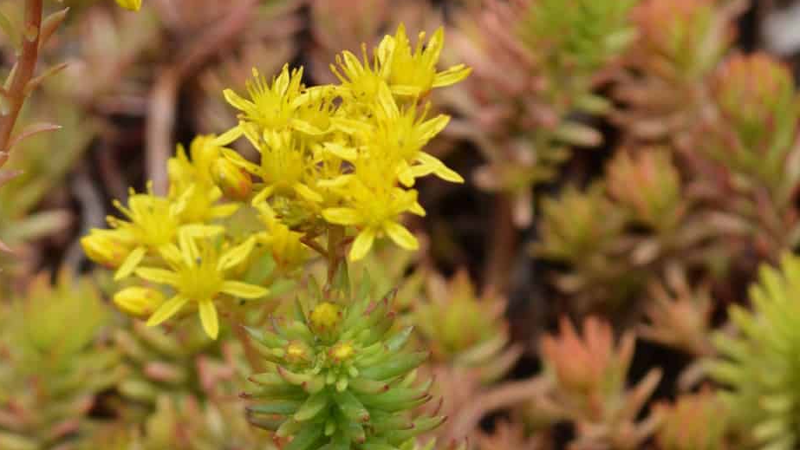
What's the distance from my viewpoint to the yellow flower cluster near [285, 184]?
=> Roughly 6.9 inches.
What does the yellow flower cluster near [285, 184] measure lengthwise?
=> Roughly 1.6 inches.
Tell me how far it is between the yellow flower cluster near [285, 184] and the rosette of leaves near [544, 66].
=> Roughly 3.6 inches.
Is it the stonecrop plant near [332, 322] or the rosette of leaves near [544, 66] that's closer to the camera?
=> The stonecrop plant.
